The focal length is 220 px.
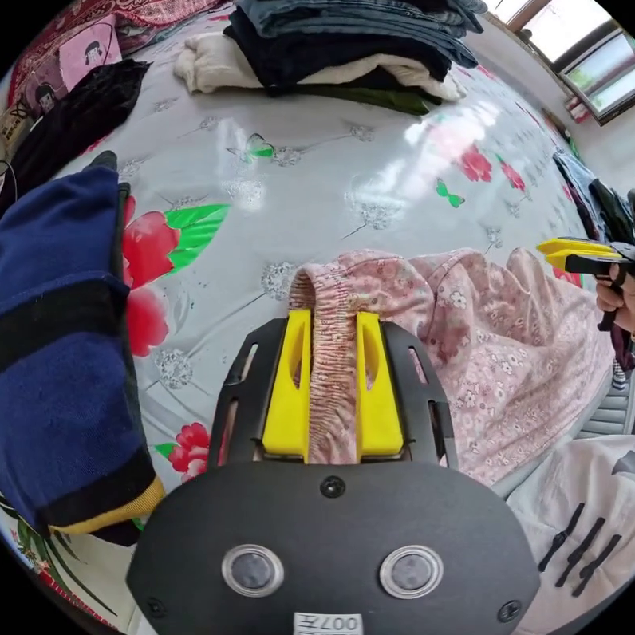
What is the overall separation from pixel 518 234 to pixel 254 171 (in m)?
0.397

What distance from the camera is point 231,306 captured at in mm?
175

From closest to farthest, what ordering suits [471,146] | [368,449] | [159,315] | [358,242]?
1. [368,449]
2. [159,315]
3. [358,242]
4. [471,146]

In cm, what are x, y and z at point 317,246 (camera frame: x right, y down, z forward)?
(-0.1, -6.3, 19.3)

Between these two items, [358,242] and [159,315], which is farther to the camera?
[358,242]

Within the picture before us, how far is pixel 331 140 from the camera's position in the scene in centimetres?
21.7

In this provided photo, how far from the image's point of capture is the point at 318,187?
8.03 inches

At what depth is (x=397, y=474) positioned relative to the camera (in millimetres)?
48

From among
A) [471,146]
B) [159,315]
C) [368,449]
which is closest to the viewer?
[368,449]

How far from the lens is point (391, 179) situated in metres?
0.223

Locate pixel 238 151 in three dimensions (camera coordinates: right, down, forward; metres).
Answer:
(-0.089, -0.177, 0.196)

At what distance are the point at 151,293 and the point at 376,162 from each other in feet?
0.898

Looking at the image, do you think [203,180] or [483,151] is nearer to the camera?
[203,180]

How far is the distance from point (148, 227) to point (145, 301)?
0.235 feet

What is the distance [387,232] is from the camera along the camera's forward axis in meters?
0.209

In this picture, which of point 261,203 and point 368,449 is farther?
point 261,203

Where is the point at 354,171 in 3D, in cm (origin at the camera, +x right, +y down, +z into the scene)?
(3.8, -16.2, 21.5)

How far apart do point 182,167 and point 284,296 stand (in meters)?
0.182

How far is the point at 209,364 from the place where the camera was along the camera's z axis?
0.166 metres

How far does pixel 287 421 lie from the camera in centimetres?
6.9

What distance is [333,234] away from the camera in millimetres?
198

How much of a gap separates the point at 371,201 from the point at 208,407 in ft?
0.805

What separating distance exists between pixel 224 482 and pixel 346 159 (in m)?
0.285
